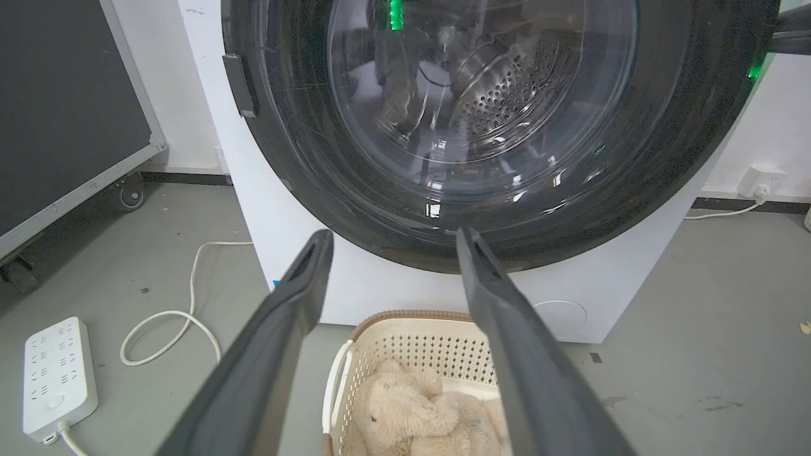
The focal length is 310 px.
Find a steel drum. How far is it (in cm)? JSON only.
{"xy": [507, 89], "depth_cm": 36.3}
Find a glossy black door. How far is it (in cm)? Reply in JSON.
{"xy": [304, 159], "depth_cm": 35.5}
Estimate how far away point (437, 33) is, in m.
0.336
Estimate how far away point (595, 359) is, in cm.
56.9
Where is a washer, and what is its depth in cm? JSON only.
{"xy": [380, 292], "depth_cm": 52.1}
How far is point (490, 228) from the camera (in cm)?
38.1
